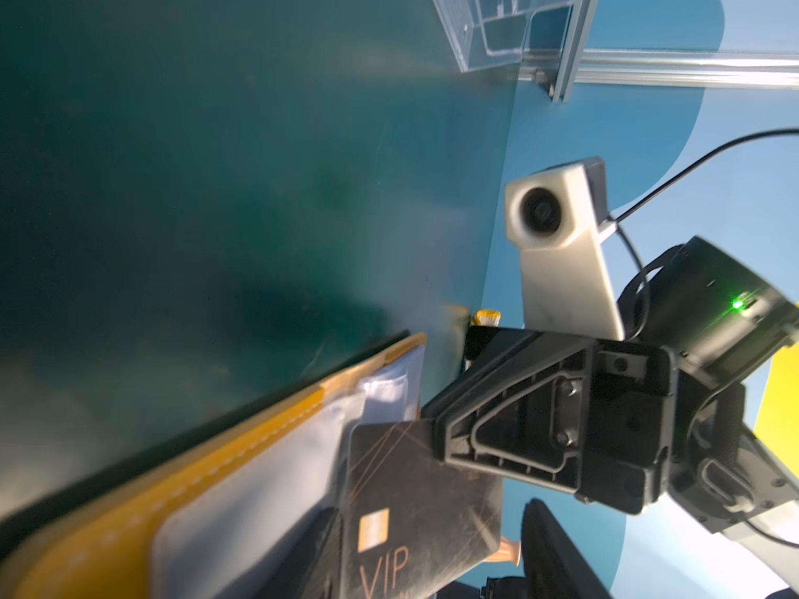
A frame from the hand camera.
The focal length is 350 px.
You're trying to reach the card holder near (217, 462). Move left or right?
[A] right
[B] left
B

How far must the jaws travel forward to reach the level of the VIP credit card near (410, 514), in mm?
15 mm

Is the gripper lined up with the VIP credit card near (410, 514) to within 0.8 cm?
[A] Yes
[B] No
B

